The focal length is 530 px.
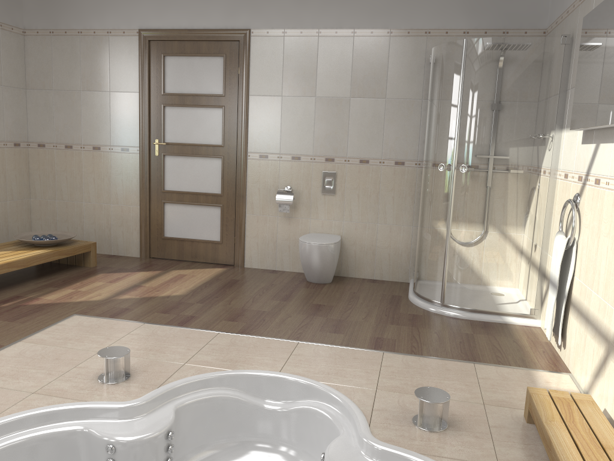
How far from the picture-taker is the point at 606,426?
6.70 feet

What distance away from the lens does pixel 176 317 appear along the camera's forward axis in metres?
3.50

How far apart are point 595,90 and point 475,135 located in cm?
105

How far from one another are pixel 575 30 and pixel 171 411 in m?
3.21

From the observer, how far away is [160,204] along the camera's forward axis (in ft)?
16.7

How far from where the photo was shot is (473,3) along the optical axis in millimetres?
4249

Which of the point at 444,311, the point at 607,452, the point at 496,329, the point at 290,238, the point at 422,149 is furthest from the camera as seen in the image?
the point at 290,238

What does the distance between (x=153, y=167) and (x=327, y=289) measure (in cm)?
208

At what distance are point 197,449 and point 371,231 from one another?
2.61m

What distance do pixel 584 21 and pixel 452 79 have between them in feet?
3.10

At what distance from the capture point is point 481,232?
3.65m

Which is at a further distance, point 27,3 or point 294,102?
point 27,3

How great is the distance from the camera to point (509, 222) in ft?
11.8

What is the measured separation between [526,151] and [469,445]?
2115 mm

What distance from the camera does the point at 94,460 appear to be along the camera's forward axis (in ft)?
7.25

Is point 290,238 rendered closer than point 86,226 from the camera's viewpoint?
Yes

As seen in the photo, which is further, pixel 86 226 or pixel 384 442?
pixel 86 226

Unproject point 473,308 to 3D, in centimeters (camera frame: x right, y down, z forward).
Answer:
(117, 55, 374)

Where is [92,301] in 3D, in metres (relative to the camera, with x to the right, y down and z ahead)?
(-1.52, 0.50, 3.77)

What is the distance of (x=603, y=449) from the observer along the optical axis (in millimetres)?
1903

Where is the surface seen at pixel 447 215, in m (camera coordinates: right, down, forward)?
(0.99, -0.10, 3.76)

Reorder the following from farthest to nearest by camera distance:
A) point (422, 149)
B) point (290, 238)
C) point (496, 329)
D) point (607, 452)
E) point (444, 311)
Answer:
point (290, 238), point (422, 149), point (444, 311), point (496, 329), point (607, 452)

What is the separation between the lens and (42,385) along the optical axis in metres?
2.47
